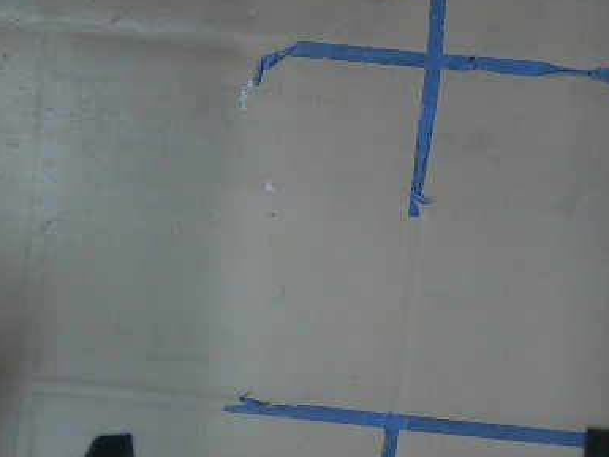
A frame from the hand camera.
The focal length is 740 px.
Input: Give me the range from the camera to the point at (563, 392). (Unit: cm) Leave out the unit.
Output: 49.7
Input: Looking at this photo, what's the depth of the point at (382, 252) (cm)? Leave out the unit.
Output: 48.7
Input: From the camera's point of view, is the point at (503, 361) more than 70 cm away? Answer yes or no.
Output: No
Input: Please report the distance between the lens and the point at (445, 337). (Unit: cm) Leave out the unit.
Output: 49.4
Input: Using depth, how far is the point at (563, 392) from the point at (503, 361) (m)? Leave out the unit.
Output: 0.045
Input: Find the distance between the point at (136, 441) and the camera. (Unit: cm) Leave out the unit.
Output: 50.7
